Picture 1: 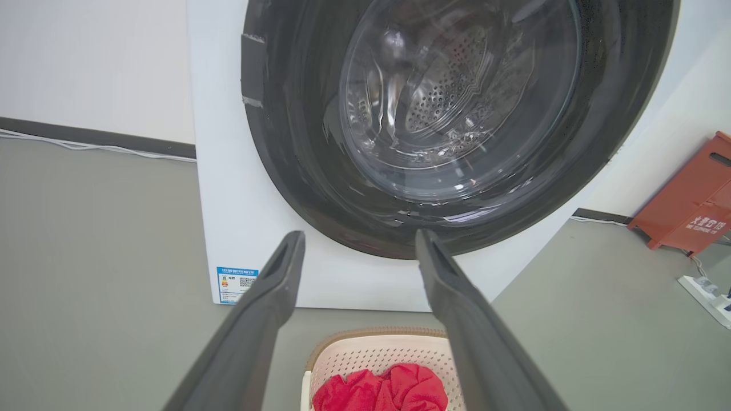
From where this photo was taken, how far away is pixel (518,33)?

13.2 inches or so.

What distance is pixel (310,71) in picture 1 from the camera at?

About 11.7 inches from the camera.

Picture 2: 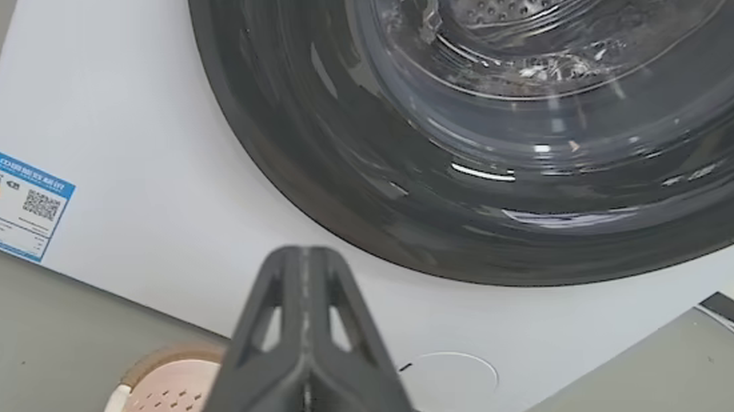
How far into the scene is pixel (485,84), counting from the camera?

I'd say 19.3 inches.

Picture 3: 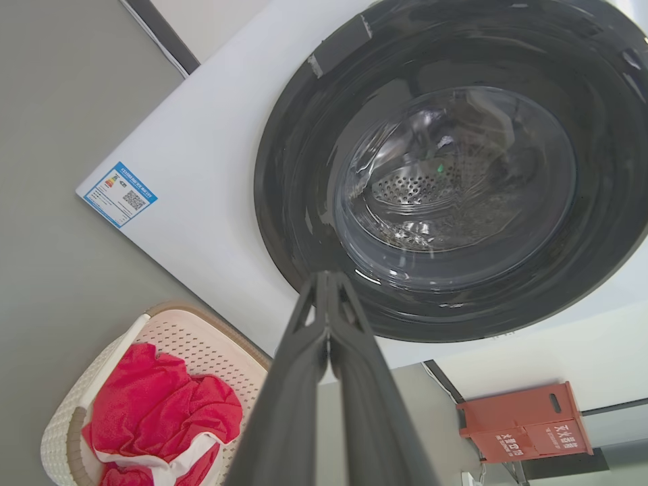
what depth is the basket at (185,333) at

The basket at (185,333) sits about 18.5 inches away.

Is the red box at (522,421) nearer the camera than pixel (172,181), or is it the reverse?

Going with pixel (172,181).

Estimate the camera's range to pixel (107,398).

Close to 16.4 inches.

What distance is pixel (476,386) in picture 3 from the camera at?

That's 68.1 inches.

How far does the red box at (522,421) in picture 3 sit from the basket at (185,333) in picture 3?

72.4 inches or so.

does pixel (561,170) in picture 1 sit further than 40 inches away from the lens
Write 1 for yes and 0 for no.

0

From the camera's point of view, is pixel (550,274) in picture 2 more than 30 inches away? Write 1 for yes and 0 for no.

0

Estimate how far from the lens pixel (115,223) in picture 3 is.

It's roughly 20.6 inches from the lens.

